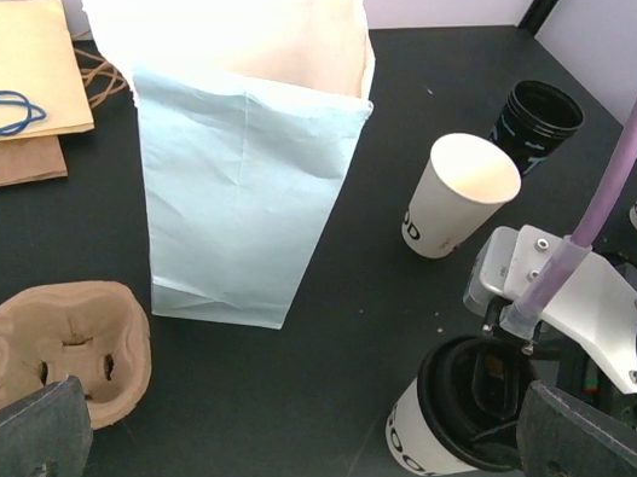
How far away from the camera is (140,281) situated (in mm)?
418

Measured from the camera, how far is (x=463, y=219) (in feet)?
1.465

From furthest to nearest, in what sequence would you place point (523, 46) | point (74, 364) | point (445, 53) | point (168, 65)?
point (523, 46) → point (445, 53) → point (74, 364) → point (168, 65)

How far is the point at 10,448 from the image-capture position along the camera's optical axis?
69 millimetres

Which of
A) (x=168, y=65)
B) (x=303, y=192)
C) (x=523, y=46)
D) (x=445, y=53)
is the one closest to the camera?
(x=168, y=65)

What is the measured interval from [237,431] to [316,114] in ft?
0.868

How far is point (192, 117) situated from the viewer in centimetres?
22.9

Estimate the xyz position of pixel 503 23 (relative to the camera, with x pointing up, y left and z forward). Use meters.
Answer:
(0.409, -0.351, 0.914)

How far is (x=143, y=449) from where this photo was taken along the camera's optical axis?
1.120ft

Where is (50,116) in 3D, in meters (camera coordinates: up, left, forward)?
(0.124, 0.273, 0.471)

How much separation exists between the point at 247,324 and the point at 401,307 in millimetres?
154

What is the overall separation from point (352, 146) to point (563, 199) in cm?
49.7

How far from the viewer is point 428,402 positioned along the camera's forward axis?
30.5cm

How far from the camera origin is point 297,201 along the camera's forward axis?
269 mm

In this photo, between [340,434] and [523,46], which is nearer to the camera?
[340,434]

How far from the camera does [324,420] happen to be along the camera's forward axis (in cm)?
38.6

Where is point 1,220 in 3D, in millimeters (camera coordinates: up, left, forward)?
(17, 290, 421)

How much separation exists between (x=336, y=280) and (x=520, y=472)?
230mm

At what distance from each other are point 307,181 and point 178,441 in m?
0.230

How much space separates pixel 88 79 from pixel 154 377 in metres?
0.345

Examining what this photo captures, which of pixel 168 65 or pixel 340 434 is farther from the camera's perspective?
pixel 340 434

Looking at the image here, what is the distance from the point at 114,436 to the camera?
34.2 centimetres

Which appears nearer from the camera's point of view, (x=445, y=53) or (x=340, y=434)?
(x=340, y=434)
